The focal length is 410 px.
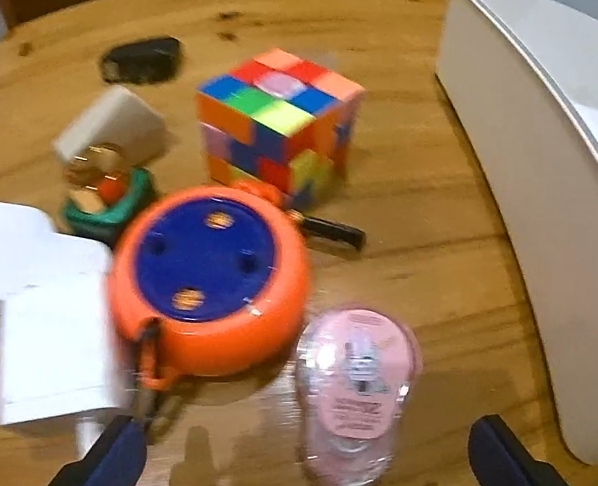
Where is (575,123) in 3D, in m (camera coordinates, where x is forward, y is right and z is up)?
(0.135, 0.112, 0.054)

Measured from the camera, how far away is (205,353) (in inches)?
5.15

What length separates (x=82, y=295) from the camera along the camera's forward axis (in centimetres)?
14.1

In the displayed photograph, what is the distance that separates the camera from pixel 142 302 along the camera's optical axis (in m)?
0.14

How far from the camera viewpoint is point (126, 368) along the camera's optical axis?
13.9 centimetres

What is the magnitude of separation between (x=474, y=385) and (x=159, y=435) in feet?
0.44

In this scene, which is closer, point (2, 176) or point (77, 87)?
point (2, 176)

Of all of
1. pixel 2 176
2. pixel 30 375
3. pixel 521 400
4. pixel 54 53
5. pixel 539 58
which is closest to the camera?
pixel 30 375

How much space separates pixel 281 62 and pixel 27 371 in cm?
17.9

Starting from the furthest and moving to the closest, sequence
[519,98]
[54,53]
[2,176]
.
[54,53] → [2,176] → [519,98]

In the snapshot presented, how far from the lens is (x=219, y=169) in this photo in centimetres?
20.7

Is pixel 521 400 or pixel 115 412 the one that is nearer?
pixel 115 412

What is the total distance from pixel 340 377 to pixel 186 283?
0.214 feet

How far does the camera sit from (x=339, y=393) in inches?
5.41

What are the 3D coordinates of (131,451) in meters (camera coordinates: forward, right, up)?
(0.091, -0.045, -0.054)

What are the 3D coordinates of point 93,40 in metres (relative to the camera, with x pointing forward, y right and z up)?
(0.330, -0.199, 0.209)

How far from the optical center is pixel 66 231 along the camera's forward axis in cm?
19.7

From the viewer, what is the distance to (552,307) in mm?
158

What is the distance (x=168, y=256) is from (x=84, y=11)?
1.406 ft

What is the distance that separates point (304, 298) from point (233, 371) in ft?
0.12

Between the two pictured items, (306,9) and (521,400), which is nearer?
(521,400)

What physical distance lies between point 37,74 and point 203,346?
33.4cm

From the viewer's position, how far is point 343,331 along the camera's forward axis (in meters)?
0.15
